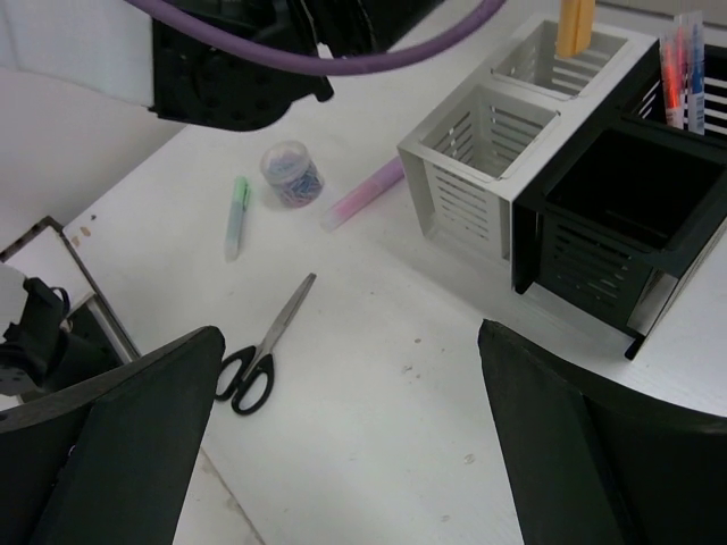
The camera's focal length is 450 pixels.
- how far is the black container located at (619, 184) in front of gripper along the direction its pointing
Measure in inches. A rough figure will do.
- 7 inches or so.
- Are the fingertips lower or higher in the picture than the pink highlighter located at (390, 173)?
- In the picture, the fingertips appear lower than the pink highlighter located at (390, 173).
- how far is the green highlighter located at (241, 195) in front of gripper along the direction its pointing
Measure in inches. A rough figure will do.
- 14 inches or so.
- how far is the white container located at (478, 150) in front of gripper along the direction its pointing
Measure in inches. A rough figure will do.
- 11 inches or so.
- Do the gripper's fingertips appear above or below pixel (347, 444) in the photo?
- The gripper's fingertips appear above pixel (347, 444) in the photo.
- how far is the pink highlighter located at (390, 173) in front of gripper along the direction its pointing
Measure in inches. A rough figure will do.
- 13 inches or so.
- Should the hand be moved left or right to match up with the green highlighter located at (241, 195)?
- left
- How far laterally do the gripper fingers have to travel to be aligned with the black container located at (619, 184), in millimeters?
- Estimate: 197 millimeters right.
